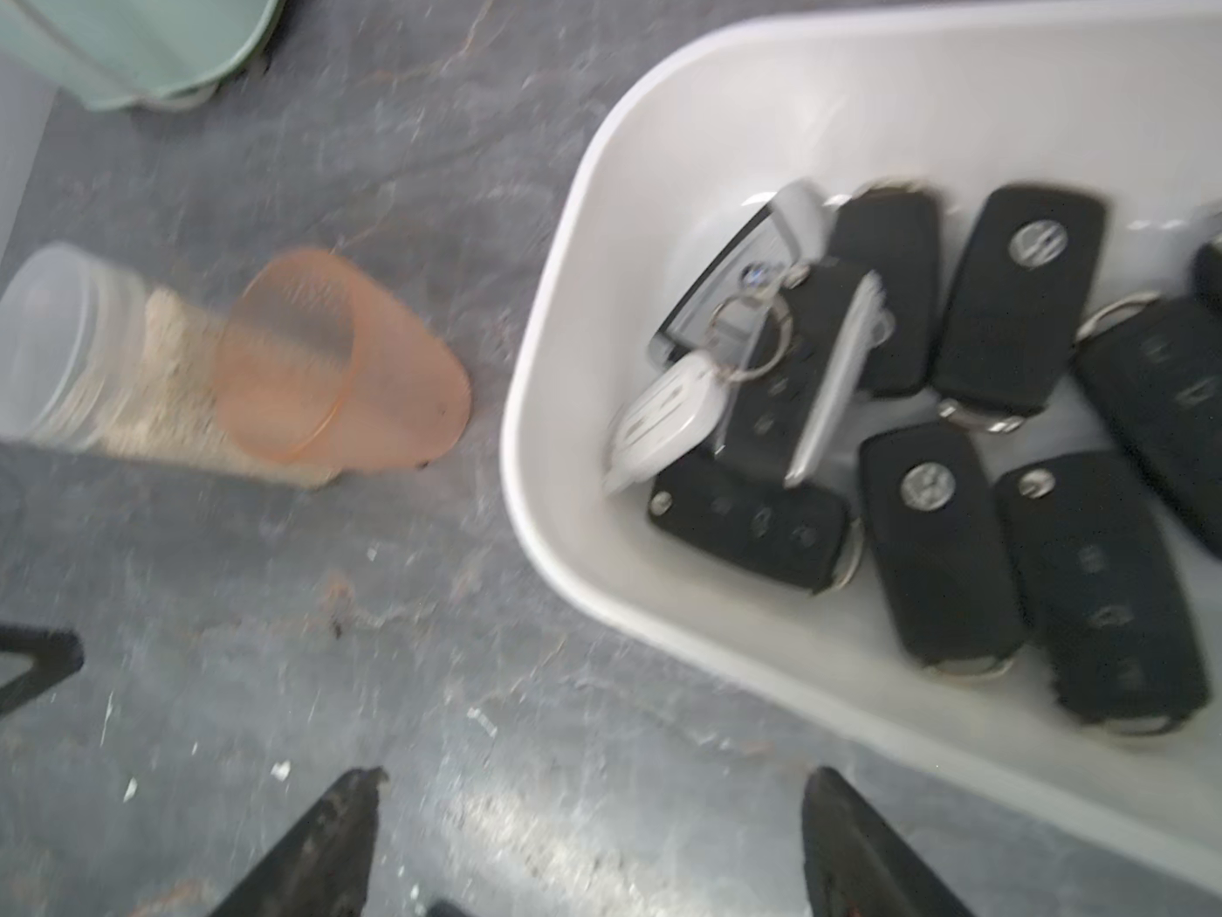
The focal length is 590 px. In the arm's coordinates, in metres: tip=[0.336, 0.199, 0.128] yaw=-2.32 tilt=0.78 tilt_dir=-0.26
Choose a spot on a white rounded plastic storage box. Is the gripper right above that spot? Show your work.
White rounded plastic storage box: pixel (1192, 99)
Where the gripper would land: (742, 677)
Error right in the picture ≈ 0.122 m
Error up in the picture ≈ 0.136 m
Picture right, in the arm's axes = (cos(yaw), sin(yaw)) = (cos(-2.32), sin(-2.32)) = (-0.681, -0.732)
Picture up, in the arm's axes = (-sin(yaw), cos(yaw)) = (0.732, -0.681)
Move = error right · picture right + error up · picture up = 0.122 · (-0.681, -0.732) + 0.136 · (0.732, -0.681) = (0.016, -0.182) m
Goal = tip + move = (0.336, 0.199) + (0.016, -0.182) = (0.352, 0.017) m
Length of the move = √(0.016² + (-0.182)²) = 0.183 m
Lined up (within 0.02 m)? 0.183 ≥ 0.02, so no
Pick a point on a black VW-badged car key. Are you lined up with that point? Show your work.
Black VW-badged car key: pixel (930, 513)
Where the gripper would land: (742, 677)
Error right in the picture ≈ 0.060 m
Error up in the picture ≈ 0.049 m
Picture right, in the arm's axes = (cos(yaw), sin(yaw)) = (cos(-2.32), sin(-2.32)) = (-0.681, -0.732)
Picture up, in the arm's axes = (-sin(yaw), cos(yaw)) = (0.732, -0.681)
Move = error right · picture right + error up · picture up = 0.060 · (-0.681, -0.732) + 0.049 · (0.732, -0.681) = (-0.005, -0.077) m
Goal = tip + move = (0.336, 0.199) + (-0.005, -0.077) = (0.331, 0.122) m
Length of the move = √((-0.005)² + (-0.077)²) = 0.077 m
Lined up (within 0.02 m)? 0.077 ≥ 0.02, so no
